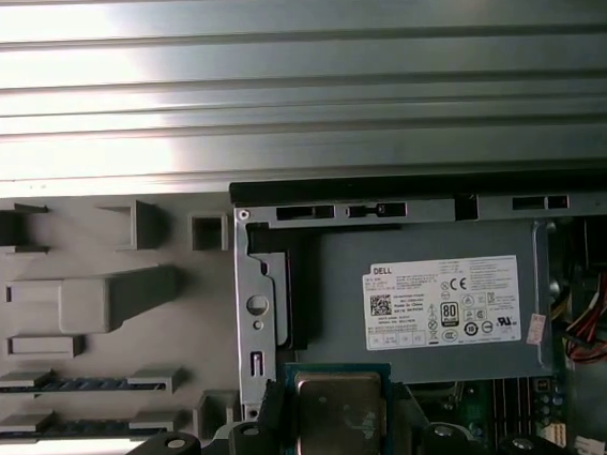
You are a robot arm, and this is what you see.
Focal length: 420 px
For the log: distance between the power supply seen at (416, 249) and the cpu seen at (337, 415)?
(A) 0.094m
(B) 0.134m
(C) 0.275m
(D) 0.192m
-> A
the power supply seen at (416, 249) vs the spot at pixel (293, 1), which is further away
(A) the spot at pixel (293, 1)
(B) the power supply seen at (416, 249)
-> A
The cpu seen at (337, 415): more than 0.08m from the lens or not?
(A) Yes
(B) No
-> A
